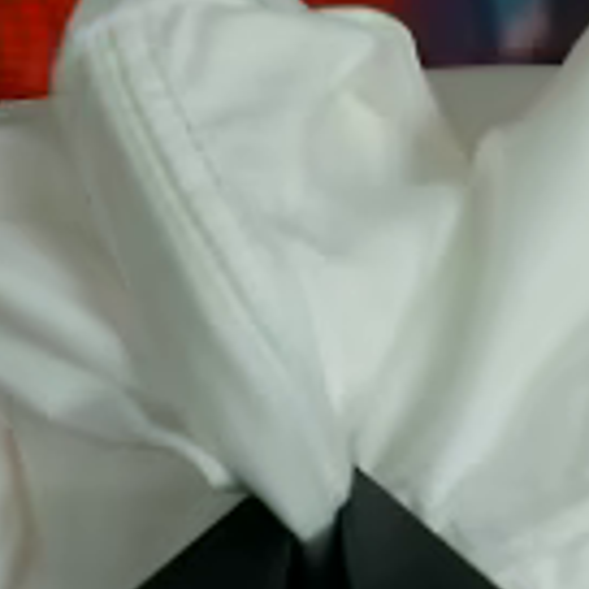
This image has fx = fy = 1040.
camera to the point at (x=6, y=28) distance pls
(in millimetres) 197 mm
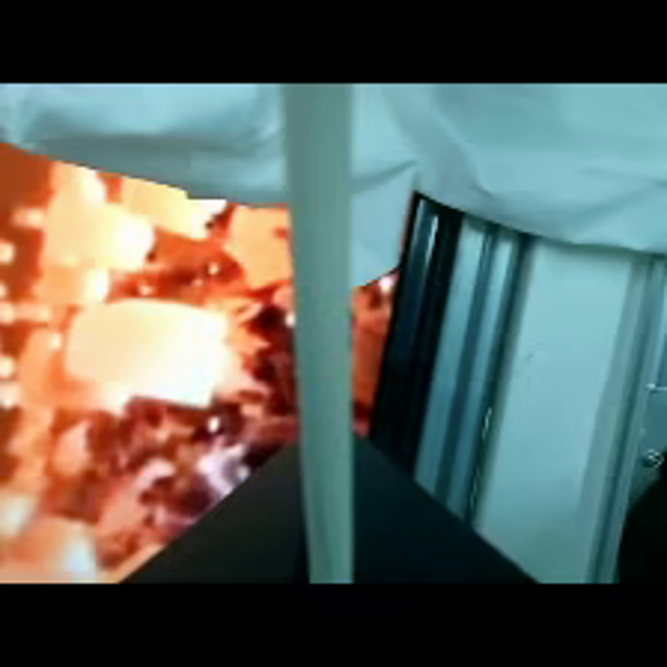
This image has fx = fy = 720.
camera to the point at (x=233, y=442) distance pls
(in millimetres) 378 mm
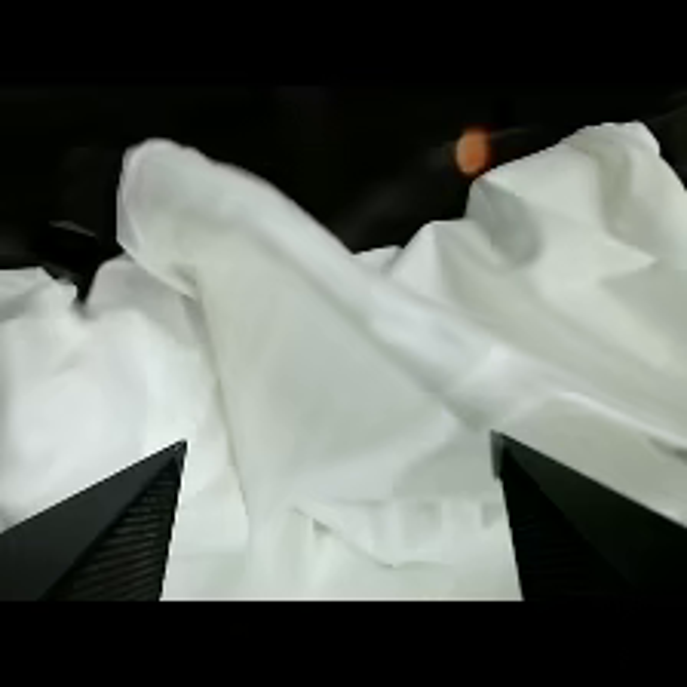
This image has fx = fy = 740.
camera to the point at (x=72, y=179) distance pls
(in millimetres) 294 mm
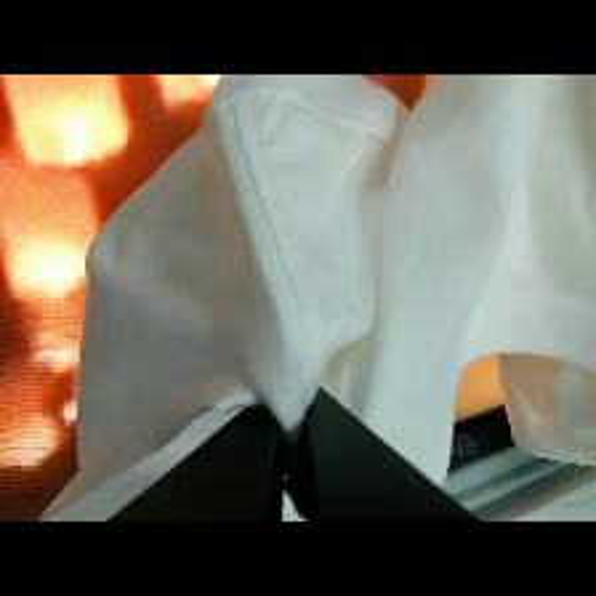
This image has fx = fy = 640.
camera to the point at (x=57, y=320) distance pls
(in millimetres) 213 mm
